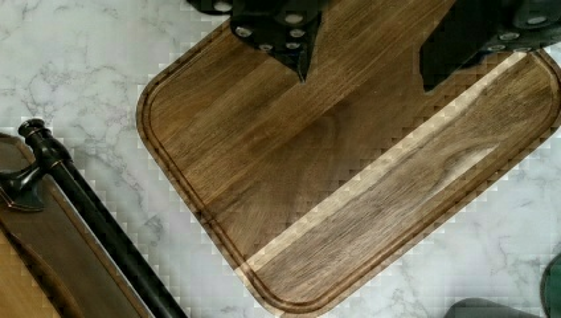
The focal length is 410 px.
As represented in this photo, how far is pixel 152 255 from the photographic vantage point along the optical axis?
1.467 ft

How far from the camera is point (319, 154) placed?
0.429 meters

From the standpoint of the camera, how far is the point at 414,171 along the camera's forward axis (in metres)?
0.420

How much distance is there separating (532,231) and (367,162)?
0.180 metres

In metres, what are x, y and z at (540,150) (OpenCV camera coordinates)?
(0.261, -0.005, 0.422)

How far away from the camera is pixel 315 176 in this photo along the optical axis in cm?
42.6

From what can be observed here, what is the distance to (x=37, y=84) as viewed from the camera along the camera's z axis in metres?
0.493

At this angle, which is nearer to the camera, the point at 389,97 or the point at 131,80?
the point at 389,97

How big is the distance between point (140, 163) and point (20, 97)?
6.99 inches

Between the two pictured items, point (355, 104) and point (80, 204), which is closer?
point (80, 204)

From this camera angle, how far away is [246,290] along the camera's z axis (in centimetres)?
43.2

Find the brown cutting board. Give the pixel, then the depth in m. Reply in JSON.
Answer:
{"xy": [318, 172], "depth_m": 0.427}

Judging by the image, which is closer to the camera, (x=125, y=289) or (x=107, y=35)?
(x=125, y=289)

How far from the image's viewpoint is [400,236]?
414 mm

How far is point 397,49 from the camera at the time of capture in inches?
17.32

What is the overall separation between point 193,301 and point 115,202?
5.54 inches

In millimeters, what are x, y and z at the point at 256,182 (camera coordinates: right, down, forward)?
(-32, 29, 431)

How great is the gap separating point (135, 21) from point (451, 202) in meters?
0.411

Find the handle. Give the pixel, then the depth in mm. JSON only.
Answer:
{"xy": [99, 221], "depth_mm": 369}
